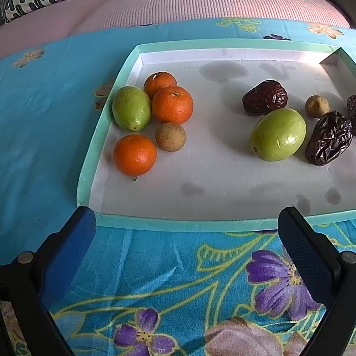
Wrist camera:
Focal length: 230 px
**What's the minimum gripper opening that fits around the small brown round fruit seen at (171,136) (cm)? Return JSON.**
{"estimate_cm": 2.7}

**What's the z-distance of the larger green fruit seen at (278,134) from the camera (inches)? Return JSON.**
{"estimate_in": 6.6}

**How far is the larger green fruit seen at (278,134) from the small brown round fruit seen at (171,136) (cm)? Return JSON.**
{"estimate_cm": 8.7}

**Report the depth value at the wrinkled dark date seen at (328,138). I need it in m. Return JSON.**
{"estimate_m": 0.170}

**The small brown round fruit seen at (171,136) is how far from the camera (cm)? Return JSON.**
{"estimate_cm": 19.5}

